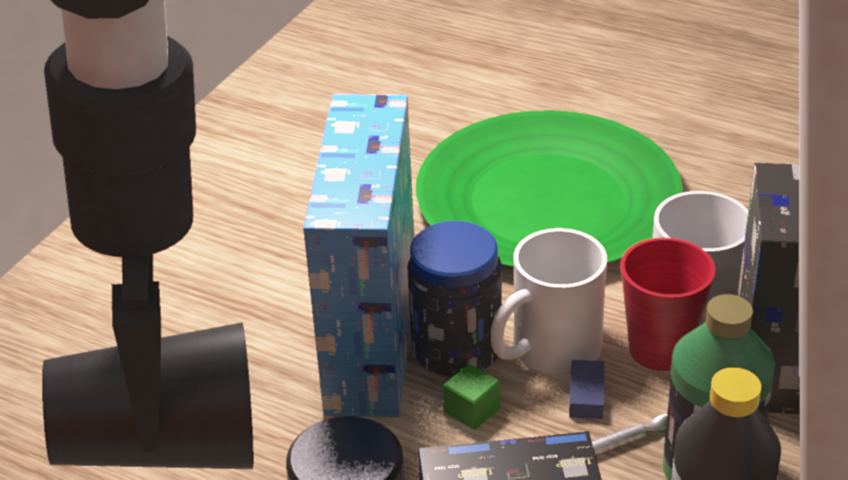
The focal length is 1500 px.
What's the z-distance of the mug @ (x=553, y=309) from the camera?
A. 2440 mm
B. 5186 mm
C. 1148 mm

C.

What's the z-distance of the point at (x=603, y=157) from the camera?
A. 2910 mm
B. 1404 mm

B.

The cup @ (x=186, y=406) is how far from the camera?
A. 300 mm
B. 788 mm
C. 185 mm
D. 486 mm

B.

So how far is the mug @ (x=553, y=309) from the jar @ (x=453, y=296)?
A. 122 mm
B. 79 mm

B.

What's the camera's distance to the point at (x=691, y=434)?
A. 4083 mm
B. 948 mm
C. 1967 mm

B.

